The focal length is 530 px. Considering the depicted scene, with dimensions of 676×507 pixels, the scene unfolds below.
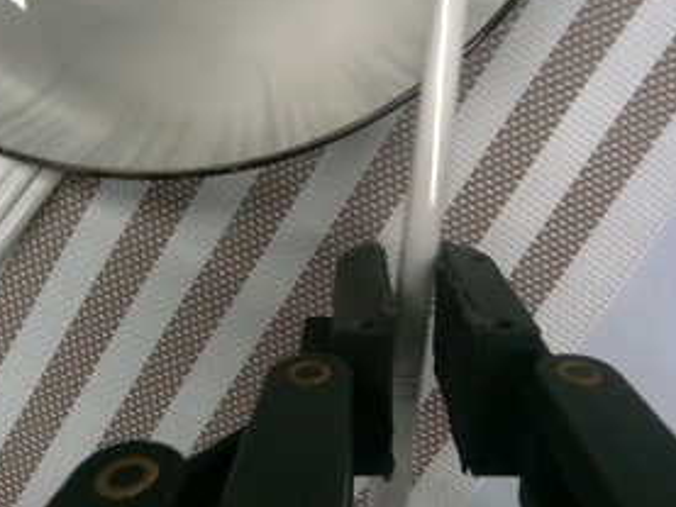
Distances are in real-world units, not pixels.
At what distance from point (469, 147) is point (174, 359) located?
3.75 inches

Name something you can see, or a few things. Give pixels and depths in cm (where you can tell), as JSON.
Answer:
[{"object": "white chopstick", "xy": [430, 198]}, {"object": "striped mat", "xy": [213, 332], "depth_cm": 14.2}, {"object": "saucer", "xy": [152, 76], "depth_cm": 12.8}]

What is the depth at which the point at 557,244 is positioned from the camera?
13.2cm

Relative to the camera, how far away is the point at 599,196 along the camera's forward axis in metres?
0.130

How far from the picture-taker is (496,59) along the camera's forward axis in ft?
0.419

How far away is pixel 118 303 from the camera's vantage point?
144 millimetres

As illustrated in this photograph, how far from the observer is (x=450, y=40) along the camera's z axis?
80 mm

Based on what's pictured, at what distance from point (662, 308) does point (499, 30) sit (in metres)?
0.082

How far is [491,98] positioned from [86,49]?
98 millimetres

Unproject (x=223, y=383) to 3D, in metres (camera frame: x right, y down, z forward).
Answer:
(-0.031, 0.035, 0.144)

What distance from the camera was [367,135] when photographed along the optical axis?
13.3 centimetres

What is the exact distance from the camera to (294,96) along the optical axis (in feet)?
0.389

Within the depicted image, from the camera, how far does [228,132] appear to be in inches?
4.51

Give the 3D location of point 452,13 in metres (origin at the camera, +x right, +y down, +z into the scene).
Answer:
(0.017, -0.036, 0.079)

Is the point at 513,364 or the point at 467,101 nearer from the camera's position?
the point at 513,364

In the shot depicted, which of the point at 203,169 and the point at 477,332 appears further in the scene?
the point at 203,169

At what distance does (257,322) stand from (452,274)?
68mm

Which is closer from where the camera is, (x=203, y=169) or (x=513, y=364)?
(x=513, y=364)
